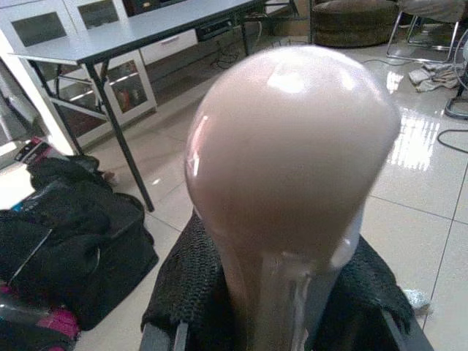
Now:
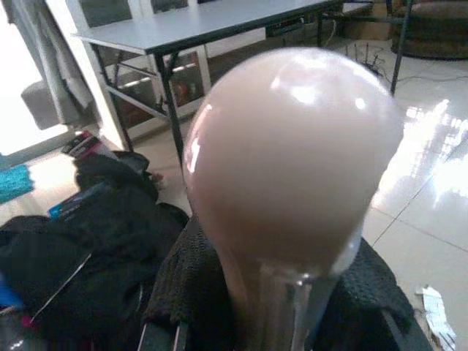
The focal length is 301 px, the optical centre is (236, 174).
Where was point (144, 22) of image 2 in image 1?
[77, 37]
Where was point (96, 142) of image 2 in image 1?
[47, 148]
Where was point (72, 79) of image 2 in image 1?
[14, 96]
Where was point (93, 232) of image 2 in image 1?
[52, 216]
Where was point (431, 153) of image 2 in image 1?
hidden
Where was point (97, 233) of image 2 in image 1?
[56, 217]
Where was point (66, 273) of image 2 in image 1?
[31, 247]
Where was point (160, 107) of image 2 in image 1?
[99, 107]
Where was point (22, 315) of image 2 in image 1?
out of view
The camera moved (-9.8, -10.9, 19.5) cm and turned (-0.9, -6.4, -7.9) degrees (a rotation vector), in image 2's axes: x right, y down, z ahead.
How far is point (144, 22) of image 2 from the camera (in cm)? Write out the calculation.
Same point in image 1: (77, 37)
Lens distortion: small
Without the rotation = (77, 37) rotated by (0.9, 6.4, 7.9) degrees = (136, 20)
Shift in x = 136 - 144 = -8 px, too small to triangulate
Depth by eye ≈ 114.9 cm
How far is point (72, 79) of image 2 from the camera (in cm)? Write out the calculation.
Same point in image 1: (14, 96)
Lens distortion: small
Without the rotation = (14, 96) rotated by (0.9, 6.4, 7.9) degrees = (73, 71)
Shift in y = 71 - 79 = -8 px, too small to triangulate
Depth by eye ≈ 154.8 cm
